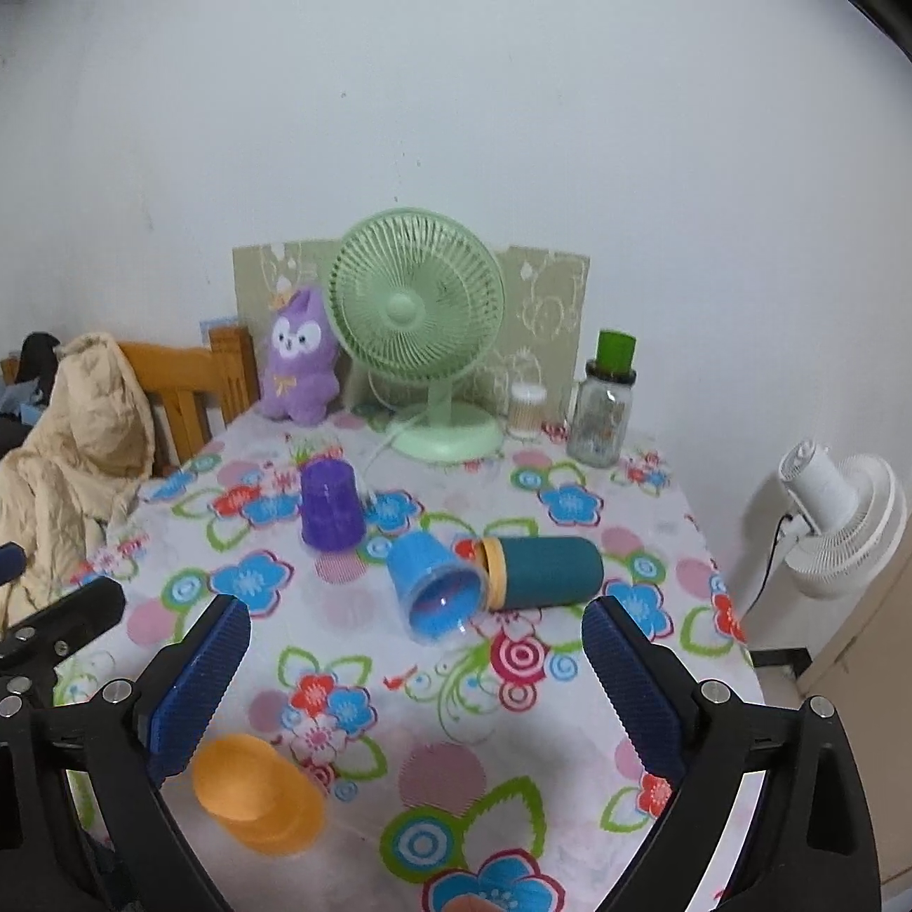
<question>Switching sharp focus from the green desk fan to the purple plush toy, should the focus distance move nearer or farther?</question>
<answer>Farther.</answer>
<question>In a list sorted by decreasing x-coordinate, would an object exactly at the image centre come before or after the purple plush toy?</question>
<answer>Before.</answer>
<question>If the purple cup were set centered on the purple plush toy, would some of the purple plush toy still show around it when seen from above?</question>
<answer>Yes.</answer>
<question>Pushing the purple plush toy leftward: does that bring it nearer the image centre?</question>
<answer>No.</answer>
<question>Would a camera move just long enough to touch the purple plush toy be too short to touch the purple cup?</question>
<answer>No.</answer>
<question>If a slot were cut just big enough for the purple cup to pass through lying flat, could the purple plush toy also pass through it?</question>
<answer>No.</answer>
